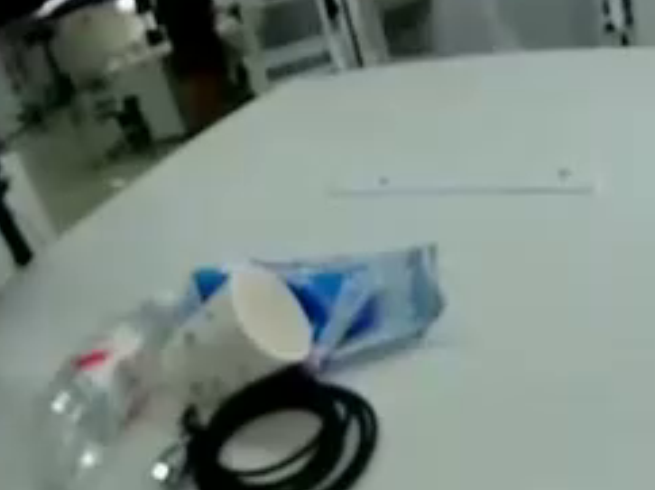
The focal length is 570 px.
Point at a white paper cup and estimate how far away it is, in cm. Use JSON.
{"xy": [247, 331], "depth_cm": 30.7}
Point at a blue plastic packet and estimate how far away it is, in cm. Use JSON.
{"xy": [372, 304], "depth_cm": 41.1}
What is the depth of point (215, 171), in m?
0.814
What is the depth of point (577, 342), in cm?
34.3
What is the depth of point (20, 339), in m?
0.535
